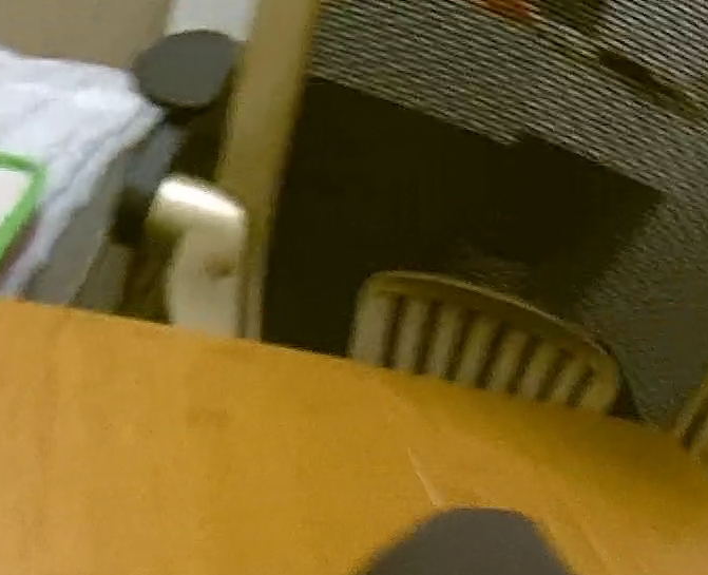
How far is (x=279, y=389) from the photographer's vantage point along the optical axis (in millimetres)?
408

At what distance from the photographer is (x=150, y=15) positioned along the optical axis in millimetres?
1144

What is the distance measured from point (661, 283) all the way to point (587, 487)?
18.1 centimetres

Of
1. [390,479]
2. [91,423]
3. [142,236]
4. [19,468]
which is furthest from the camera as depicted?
[142,236]

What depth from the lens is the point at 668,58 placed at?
461 millimetres

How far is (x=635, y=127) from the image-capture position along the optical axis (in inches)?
19.32

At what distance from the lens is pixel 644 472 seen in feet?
1.602

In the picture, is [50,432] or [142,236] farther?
[142,236]

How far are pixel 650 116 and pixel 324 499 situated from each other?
1.080 ft

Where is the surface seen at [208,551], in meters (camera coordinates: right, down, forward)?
(-0.053, 0.097, 0.277)

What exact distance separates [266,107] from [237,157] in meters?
0.043

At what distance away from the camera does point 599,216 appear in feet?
1.719

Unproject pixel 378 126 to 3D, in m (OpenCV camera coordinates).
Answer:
(0.017, -0.107, 0.517)

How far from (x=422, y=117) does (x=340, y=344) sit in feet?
0.554

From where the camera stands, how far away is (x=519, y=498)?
396mm

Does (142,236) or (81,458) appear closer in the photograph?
(81,458)

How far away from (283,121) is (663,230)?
0.269 metres

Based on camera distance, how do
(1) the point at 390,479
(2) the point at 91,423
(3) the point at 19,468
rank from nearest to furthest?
(3) the point at 19,468 → (2) the point at 91,423 → (1) the point at 390,479

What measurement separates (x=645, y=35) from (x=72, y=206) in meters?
0.433

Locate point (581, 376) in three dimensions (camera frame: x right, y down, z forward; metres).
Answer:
(0.165, 0.059, 0.553)

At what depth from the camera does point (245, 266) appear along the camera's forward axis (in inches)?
21.59

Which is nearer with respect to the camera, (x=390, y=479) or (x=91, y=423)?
(x=91, y=423)

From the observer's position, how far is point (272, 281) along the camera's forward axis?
22.04 inches
